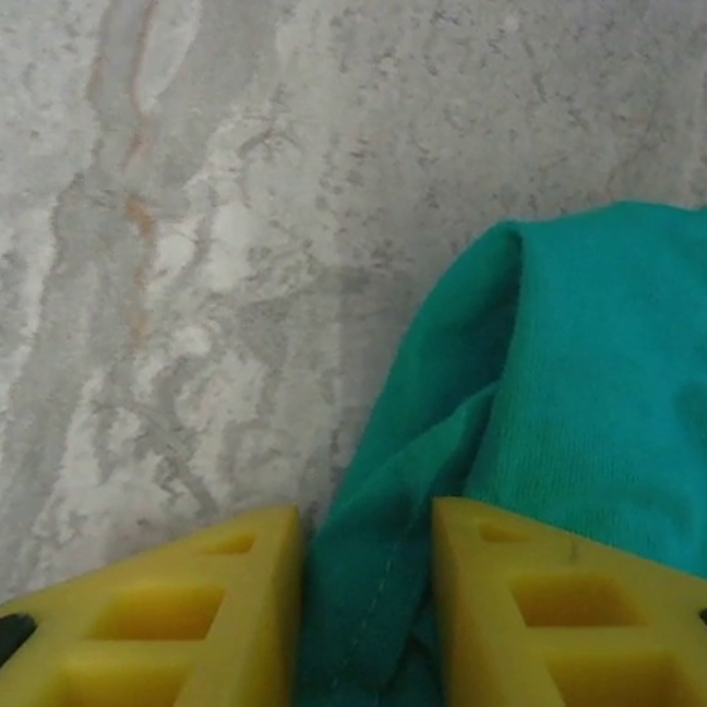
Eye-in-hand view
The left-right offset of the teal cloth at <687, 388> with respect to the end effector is 5 cm right.
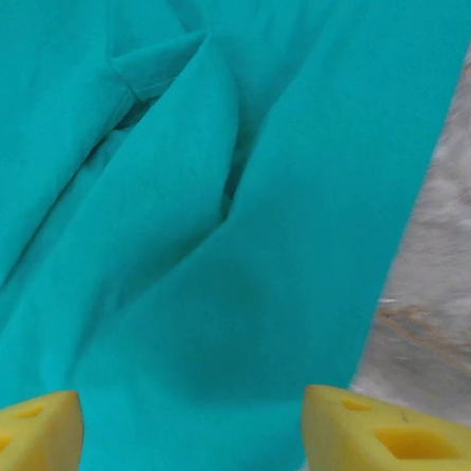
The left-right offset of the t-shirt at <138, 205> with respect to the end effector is 2 cm left.
